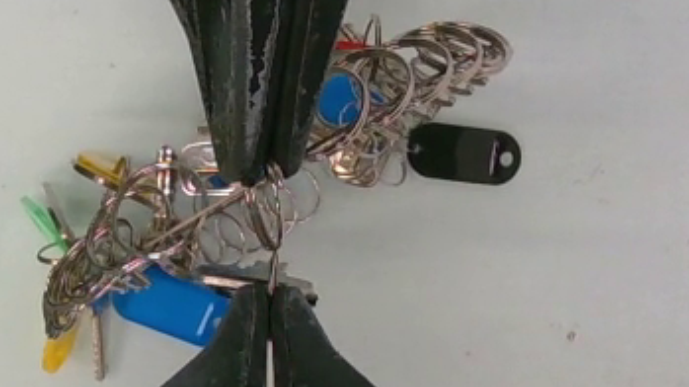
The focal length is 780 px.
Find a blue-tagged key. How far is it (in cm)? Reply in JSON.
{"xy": [192, 324], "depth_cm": 28.5}
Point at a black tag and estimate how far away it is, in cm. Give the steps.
Location: (451, 153)
Edges: (461, 179), (467, 127)
Span in the image = √((467 − 461)² + (179 − 127)²) = 52 px
True span ≈ 2.1 cm
Distance from the camera = focal length × true span ÷ span in the image = 780 × 2.1 ÷ 52 = 31.5 cm
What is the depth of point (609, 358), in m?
0.336
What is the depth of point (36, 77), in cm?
28.2
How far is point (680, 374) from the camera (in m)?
0.343
